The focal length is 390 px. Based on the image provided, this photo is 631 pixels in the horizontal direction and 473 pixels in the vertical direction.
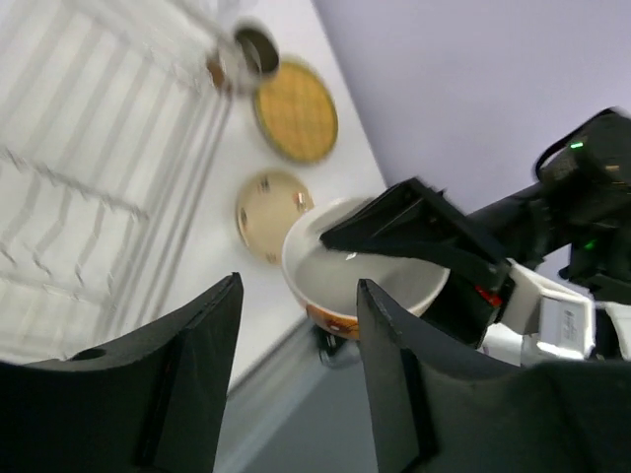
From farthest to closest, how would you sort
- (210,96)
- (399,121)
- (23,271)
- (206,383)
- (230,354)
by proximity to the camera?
(399,121) > (210,96) > (23,271) > (230,354) > (206,383)

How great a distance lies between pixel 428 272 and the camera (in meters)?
0.269

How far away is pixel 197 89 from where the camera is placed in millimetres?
537

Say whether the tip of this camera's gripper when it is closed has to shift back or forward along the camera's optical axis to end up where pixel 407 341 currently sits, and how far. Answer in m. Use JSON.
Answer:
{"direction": "back", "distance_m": 0.063}

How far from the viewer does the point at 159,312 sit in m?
0.474

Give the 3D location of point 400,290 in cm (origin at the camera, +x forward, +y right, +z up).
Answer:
(27.4, 6.1, -3.6)

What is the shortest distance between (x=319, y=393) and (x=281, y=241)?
26.1 centimetres

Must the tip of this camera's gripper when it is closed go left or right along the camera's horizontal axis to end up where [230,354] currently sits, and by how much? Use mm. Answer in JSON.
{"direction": "left", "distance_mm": 23}

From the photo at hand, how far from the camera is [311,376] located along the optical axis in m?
0.628

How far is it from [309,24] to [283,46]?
0.309 feet

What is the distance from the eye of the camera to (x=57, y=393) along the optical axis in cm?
4.6

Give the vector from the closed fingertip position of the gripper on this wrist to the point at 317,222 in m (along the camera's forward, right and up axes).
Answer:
(0.151, 0.009, 0.031)

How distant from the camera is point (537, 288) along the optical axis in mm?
233

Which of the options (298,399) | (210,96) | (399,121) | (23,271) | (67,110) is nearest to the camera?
(23,271)

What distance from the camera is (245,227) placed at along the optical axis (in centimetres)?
56.5

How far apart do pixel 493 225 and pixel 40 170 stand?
43.9 centimetres

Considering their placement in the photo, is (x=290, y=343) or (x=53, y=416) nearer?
(x=53, y=416)

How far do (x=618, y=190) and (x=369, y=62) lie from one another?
2.011 feet

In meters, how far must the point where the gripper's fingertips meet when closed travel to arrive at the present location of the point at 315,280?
0.140

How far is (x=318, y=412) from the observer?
2.075ft

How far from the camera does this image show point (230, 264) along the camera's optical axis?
0.548 m

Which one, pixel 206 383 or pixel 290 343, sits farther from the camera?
pixel 290 343

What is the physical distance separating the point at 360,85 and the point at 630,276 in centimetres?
63.3

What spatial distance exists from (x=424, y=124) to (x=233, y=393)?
0.587 metres

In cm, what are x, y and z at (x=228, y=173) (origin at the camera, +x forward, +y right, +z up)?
(55.9, -12.4, 9.4)

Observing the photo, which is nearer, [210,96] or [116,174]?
[116,174]

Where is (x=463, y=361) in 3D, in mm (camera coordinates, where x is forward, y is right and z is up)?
(72, 28, -23)
